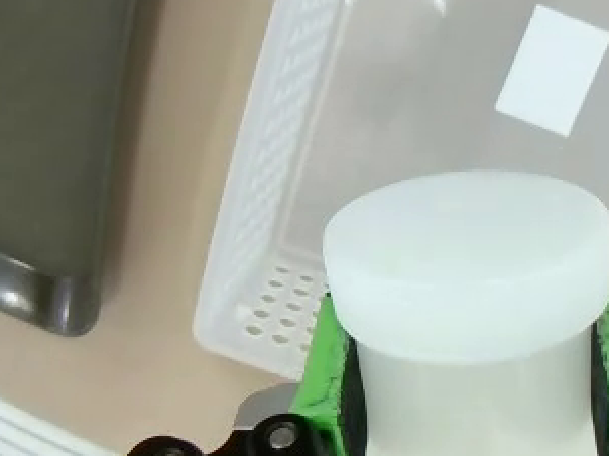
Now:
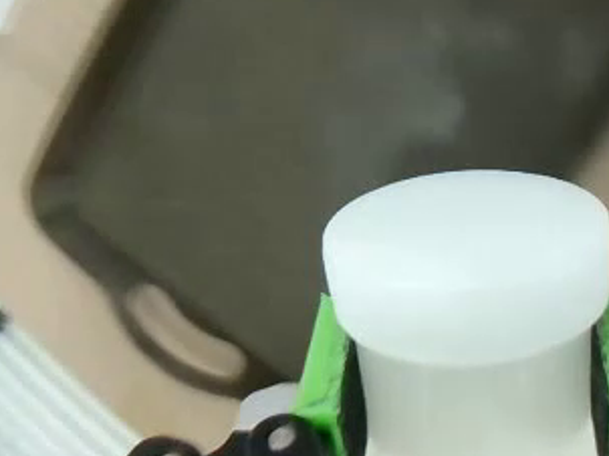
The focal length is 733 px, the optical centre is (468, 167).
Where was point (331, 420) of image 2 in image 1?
on the gripper
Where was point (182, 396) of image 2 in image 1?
out of view
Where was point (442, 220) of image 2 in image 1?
moved
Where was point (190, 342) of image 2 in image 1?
out of view
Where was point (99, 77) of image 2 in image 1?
out of view
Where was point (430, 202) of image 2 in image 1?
moved
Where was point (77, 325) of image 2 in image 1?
out of view
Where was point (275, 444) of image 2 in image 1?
on the gripper
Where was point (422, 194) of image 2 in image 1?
moved
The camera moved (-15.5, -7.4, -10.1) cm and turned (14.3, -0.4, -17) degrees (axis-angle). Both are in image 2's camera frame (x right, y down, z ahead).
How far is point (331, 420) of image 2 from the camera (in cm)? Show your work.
Match in image 1: it moves with the camera, so can't triangulate
Depth by eye ~ 11.0 cm
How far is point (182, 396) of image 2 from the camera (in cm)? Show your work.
Match in image 1: out of view, so can't triangulate
Depth by eye ~ 45.0 cm
